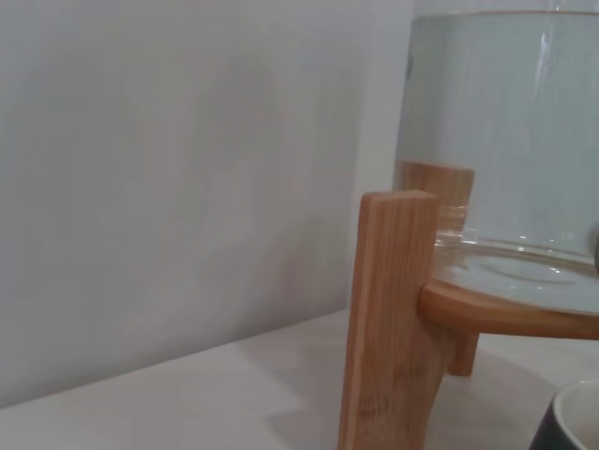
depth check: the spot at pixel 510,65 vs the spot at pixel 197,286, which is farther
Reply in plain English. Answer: That's the spot at pixel 197,286.
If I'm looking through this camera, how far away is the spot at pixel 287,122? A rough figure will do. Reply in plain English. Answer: It's roughly 17 inches from the lens.
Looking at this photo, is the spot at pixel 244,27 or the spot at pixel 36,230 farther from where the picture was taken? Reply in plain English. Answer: The spot at pixel 244,27, by depth.
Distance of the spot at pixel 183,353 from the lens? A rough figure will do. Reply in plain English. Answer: Its depth is about 16 inches.
